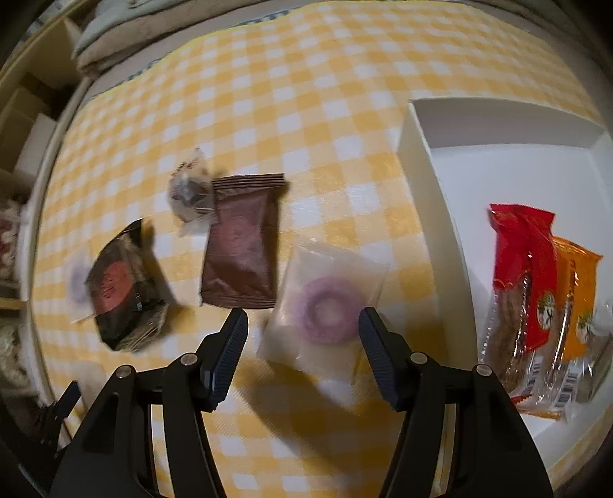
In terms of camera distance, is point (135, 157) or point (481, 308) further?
point (135, 157)

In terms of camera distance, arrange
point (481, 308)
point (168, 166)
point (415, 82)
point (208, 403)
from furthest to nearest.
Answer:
point (168, 166)
point (415, 82)
point (481, 308)
point (208, 403)

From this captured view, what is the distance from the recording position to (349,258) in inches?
5.08

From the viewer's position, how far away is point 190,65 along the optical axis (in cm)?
19.7

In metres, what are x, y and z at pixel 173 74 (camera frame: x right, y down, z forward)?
(-0.159, -0.220, 0.199)

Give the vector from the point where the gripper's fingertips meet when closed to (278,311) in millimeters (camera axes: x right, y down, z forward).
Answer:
(-14, -2, 5)

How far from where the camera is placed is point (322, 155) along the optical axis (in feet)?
0.466

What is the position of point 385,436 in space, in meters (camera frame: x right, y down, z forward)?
(0.054, 0.118, 0.109)

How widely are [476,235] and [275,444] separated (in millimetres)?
188

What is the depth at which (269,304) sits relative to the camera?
0.135 metres

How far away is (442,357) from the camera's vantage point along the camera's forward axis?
110mm

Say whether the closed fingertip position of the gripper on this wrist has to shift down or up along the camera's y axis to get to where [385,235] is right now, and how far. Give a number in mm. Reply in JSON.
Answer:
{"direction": "up", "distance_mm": 46}

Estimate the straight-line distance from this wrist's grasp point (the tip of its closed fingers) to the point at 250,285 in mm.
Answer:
36

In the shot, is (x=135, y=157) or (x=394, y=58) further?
(x=135, y=157)

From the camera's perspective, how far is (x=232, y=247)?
0.141 m

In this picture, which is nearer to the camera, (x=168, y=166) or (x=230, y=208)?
(x=230, y=208)

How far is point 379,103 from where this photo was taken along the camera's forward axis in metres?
0.140

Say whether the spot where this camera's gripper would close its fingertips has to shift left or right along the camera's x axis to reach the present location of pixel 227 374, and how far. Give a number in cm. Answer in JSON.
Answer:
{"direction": "left", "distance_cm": 2.9}

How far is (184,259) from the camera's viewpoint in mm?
154

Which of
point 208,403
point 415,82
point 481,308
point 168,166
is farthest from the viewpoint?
point 168,166

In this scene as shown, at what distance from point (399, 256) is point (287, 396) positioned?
107mm

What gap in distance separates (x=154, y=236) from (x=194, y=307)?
0.071 m

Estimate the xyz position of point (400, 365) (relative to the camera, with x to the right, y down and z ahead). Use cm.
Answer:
(3.3, 3.8, 6.8)

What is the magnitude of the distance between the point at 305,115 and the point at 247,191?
7.1cm

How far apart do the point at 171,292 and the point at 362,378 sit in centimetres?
14.1

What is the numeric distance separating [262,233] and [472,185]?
138 millimetres

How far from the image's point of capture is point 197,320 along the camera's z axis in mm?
145
